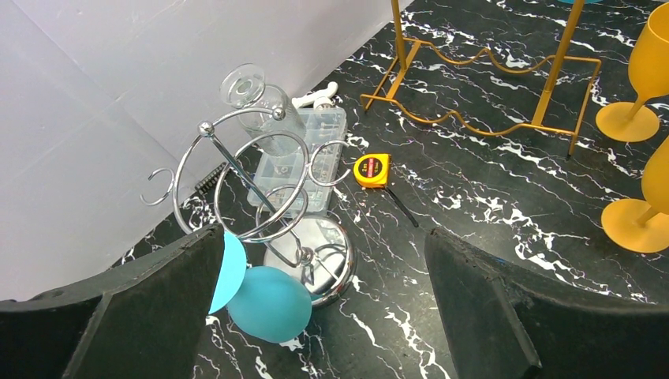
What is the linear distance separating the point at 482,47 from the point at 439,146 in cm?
24.2

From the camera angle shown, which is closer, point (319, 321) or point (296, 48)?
point (319, 321)

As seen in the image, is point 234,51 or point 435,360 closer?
point 435,360

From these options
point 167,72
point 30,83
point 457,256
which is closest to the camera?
point 457,256

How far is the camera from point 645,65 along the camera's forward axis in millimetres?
403

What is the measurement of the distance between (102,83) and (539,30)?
745 mm

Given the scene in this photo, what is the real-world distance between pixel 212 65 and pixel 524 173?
51.9cm

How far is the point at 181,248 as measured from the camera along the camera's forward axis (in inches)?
4.41

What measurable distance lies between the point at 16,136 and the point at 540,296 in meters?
0.590

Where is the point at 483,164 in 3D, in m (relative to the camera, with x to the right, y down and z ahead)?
(0.244, -0.044, 0.532)

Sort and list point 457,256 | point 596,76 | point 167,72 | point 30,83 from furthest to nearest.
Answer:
point 596,76
point 167,72
point 30,83
point 457,256

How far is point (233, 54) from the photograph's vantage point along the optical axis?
0.570 metres

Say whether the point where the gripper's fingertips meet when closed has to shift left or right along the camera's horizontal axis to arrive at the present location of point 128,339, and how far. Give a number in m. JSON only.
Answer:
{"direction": "left", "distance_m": 0.045}

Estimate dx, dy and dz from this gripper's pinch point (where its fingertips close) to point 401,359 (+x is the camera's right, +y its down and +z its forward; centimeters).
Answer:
(9.7, 19.6, 28.5)

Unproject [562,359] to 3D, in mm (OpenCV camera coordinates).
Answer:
(44, 31, 63)

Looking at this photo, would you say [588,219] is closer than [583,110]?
Yes

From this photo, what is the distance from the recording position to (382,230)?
526mm

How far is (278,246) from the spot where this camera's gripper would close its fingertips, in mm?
403

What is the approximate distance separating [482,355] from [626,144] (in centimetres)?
56.5

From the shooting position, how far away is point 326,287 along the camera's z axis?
493mm

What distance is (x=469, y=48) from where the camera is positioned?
2.153 ft

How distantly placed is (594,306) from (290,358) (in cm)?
47.1

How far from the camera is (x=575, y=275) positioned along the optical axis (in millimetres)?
426

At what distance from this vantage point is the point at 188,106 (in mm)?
567

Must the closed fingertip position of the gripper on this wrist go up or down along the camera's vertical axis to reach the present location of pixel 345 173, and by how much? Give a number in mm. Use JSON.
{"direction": "up", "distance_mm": 51}

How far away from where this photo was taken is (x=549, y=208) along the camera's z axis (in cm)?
47.4

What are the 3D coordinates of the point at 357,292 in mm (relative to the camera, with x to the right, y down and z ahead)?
(43, 144, 491)
